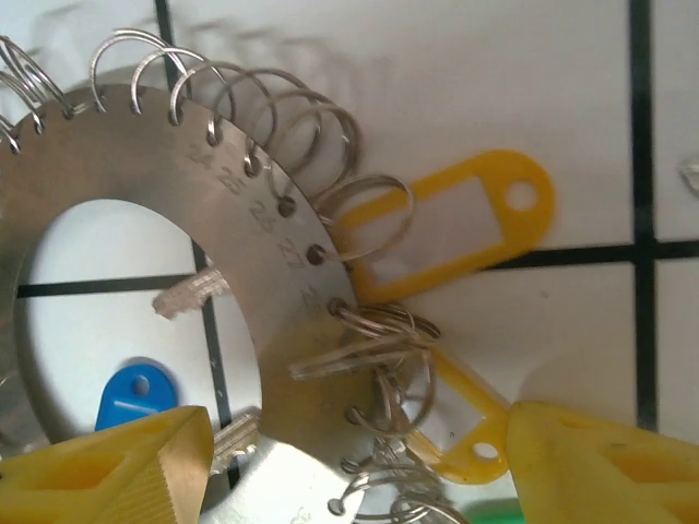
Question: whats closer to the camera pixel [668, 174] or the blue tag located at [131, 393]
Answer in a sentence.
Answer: Of pixel [668, 174] and the blue tag located at [131, 393], the shallower in depth is pixel [668, 174].

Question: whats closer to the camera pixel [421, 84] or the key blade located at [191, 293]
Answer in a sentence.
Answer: Of pixel [421, 84] and the key blade located at [191, 293], the shallower in depth is pixel [421, 84].

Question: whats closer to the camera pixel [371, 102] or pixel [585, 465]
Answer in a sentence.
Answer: Of pixel [371, 102] and pixel [585, 465], the shallower in depth is pixel [585, 465].

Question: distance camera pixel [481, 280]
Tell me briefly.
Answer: The z-distance from the camera to pixel [481, 280] is 3.6 inches.

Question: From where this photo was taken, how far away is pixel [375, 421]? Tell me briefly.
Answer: The camera is separated from pixel [375, 421] by 4.0 inches.

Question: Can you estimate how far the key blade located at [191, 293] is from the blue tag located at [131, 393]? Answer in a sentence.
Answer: Going straight from the blue tag located at [131, 393] to the key blade located at [191, 293] covers 1.4 inches.

